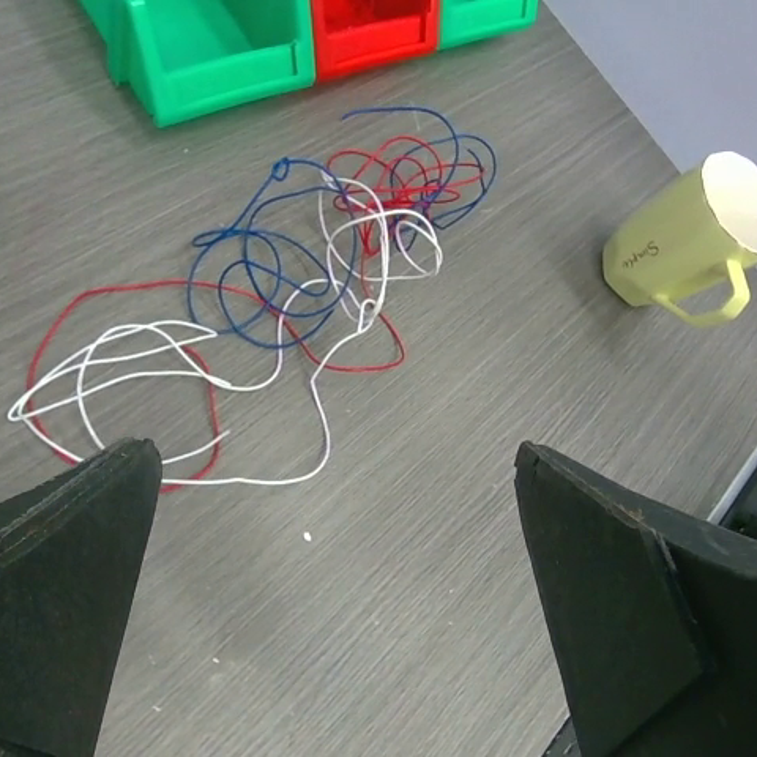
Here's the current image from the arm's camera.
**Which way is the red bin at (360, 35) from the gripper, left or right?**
Right.

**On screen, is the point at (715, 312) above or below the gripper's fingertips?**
Above.

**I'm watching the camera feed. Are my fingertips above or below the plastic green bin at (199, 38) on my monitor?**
Below.

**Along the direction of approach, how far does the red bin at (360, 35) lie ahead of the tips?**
About 38.4 cm.

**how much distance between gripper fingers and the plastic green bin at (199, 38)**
About 40.2 cm.

